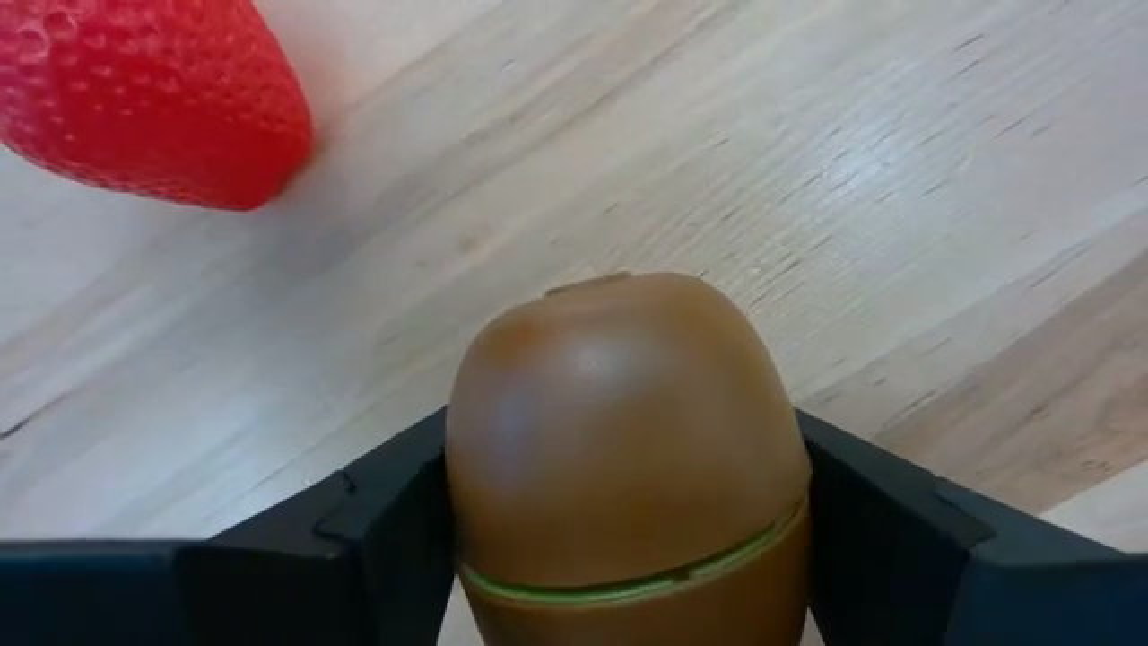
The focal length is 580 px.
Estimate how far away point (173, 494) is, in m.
0.110
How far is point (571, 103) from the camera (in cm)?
9.6
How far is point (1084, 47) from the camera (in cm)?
9.2
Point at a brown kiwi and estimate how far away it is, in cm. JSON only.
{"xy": [625, 447], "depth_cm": 6.8}
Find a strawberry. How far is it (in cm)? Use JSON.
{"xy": [153, 90], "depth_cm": 7.1}
